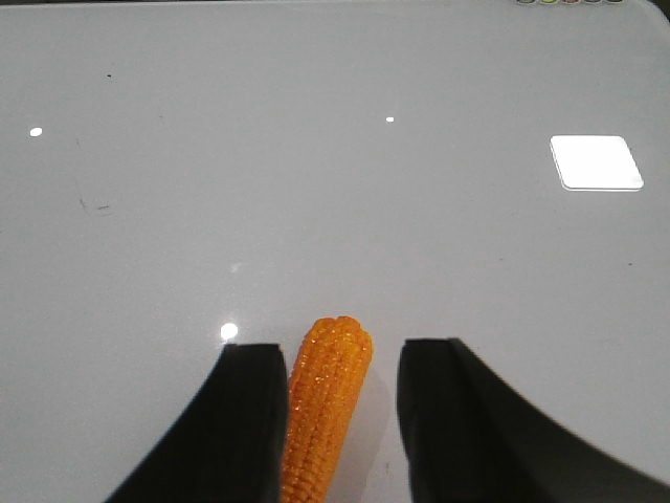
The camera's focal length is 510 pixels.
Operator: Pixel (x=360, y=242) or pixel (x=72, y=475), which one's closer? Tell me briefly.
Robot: Between pixel (x=72, y=475) and pixel (x=360, y=242), the one more in the foreground is pixel (x=72, y=475).
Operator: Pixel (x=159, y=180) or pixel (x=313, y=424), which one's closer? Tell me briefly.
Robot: Between pixel (x=313, y=424) and pixel (x=159, y=180), the one more in the foreground is pixel (x=313, y=424).
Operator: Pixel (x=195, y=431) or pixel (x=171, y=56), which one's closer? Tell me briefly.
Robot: Between pixel (x=171, y=56) and pixel (x=195, y=431), the one more in the foreground is pixel (x=195, y=431).
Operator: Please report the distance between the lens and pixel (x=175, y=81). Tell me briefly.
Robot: The camera sees pixel (x=175, y=81) at a depth of 0.604m.
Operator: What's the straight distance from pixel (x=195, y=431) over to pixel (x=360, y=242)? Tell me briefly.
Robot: distance from pixel (x=195, y=431) to pixel (x=360, y=242) is roughly 0.358m
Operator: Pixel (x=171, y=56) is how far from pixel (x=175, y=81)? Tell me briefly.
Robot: The direct distance between pixel (x=175, y=81) and pixel (x=171, y=56) works out to 0.056m.
